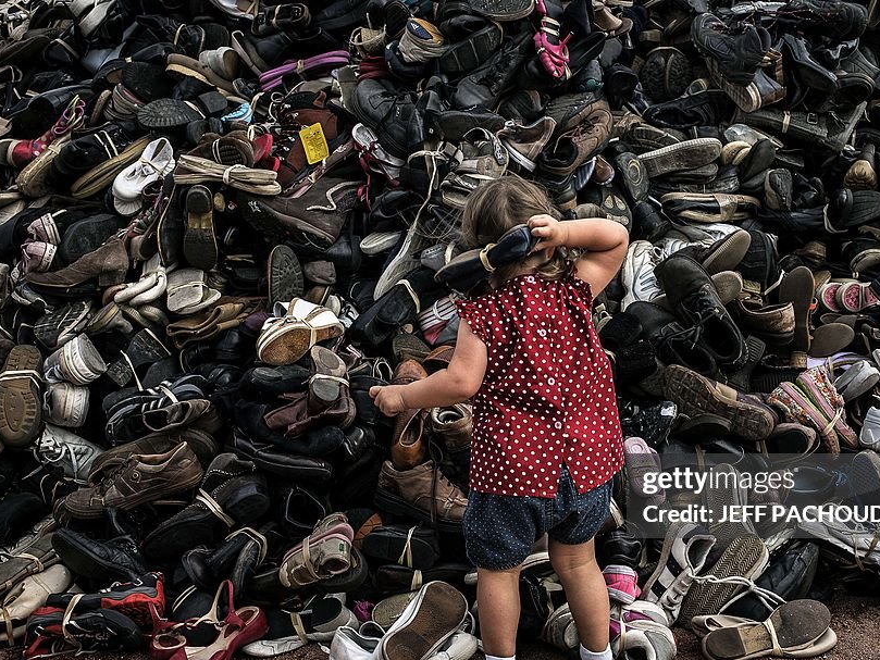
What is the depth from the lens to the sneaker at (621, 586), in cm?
268.6
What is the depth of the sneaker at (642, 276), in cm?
355.9
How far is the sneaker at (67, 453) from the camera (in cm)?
333.8
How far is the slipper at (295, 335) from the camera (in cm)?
322.3
